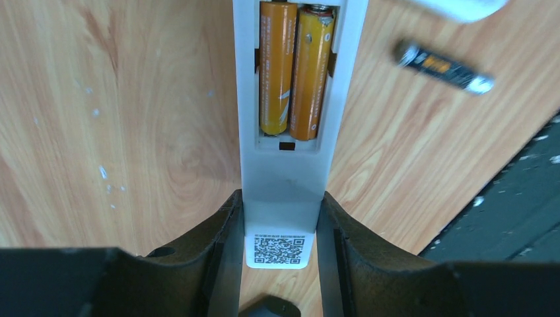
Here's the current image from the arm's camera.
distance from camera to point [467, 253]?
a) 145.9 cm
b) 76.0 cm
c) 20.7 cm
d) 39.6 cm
c)

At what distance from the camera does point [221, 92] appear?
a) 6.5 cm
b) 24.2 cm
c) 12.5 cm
c)

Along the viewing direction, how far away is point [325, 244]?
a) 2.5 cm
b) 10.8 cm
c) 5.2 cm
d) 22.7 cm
b)

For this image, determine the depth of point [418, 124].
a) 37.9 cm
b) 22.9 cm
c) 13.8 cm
c)

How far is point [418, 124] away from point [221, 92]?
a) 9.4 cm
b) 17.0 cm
a)

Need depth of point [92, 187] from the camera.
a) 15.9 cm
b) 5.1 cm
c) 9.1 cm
a)

